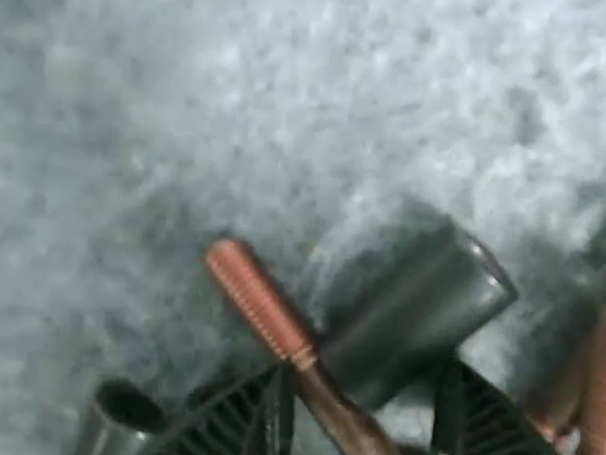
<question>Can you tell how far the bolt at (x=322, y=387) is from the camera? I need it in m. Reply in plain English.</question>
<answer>About 0.118 m.</answer>
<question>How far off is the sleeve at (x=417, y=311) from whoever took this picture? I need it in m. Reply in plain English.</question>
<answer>Close to 0.106 m.</answer>
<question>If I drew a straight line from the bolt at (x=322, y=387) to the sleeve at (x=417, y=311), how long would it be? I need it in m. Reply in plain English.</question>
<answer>Roughly 0.026 m in a straight line.</answer>
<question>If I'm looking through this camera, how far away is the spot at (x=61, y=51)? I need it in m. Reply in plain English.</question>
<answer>Roughly 0.123 m.</answer>
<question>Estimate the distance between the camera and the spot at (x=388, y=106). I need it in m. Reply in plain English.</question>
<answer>About 0.111 m from the camera.</answer>
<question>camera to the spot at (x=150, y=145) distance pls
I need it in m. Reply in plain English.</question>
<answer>Roughly 0.123 m from the viewpoint.</answer>
